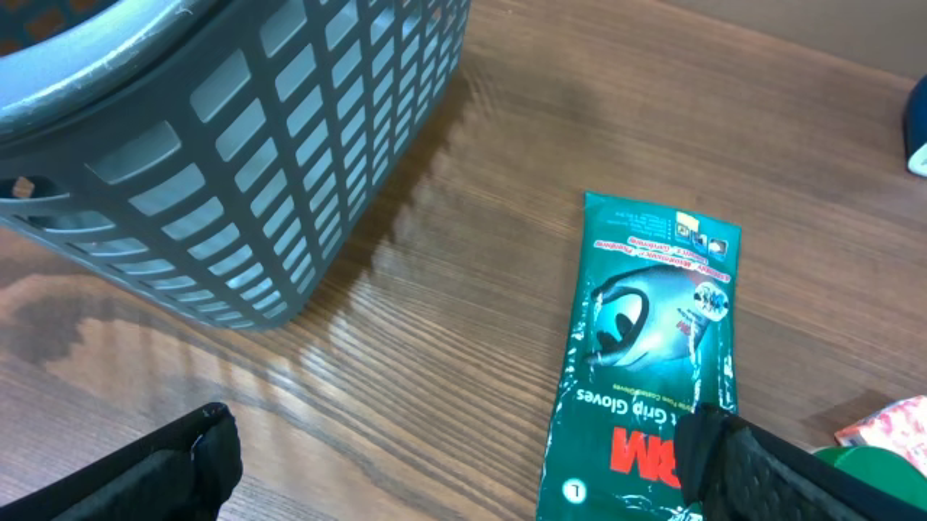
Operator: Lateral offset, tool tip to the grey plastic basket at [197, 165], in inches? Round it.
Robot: left 4 inches
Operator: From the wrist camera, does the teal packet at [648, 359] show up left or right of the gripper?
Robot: right
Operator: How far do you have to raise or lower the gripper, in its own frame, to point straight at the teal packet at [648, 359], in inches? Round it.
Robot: down 6 inches
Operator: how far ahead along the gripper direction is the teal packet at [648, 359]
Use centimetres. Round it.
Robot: 22 centimetres
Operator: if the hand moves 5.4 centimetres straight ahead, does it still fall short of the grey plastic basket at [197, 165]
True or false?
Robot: true
